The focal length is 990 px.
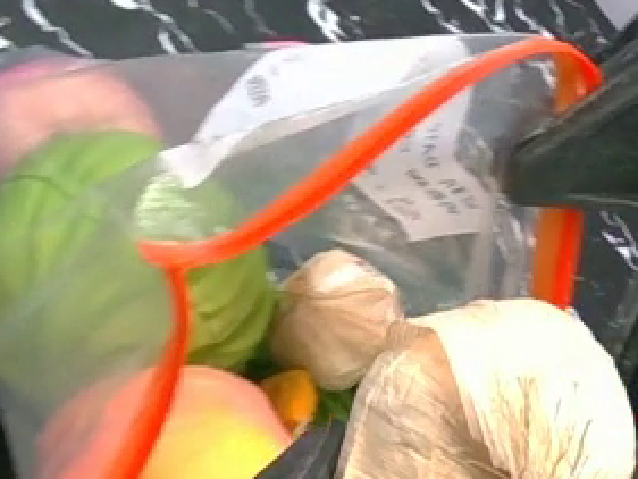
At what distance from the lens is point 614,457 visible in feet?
0.383

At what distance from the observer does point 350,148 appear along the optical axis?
22.5 centimetres

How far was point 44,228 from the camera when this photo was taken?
301 millimetres

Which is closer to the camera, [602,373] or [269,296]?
[602,373]

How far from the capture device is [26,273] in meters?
0.300

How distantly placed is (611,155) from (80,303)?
0.144m

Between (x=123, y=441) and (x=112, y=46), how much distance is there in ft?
0.934

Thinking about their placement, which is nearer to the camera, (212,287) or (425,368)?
(425,368)

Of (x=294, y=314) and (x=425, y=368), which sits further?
(x=294, y=314)

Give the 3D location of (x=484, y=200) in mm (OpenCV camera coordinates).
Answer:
(41, -9, 239)

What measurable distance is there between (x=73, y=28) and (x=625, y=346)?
0.375 metres

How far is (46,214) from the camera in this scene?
304mm

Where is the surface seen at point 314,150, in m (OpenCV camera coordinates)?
(0.000, -0.020, 0.234)

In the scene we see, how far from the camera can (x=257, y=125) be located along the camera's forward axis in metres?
0.247

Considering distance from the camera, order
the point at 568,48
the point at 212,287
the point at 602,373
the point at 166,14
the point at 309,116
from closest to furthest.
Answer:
1. the point at 602,373
2. the point at 568,48
3. the point at 309,116
4. the point at 212,287
5. the point at 166,14

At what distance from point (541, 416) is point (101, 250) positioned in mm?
177

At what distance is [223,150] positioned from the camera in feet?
0.813

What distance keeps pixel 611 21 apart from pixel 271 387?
0.570 m

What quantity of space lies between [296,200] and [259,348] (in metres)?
0.087

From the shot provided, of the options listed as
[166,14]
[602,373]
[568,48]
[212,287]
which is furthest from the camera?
[166,14]

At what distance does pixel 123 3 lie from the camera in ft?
1.669

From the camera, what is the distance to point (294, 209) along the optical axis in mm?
225

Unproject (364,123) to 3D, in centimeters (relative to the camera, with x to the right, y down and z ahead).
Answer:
(1.1, -2.6, 22.7)
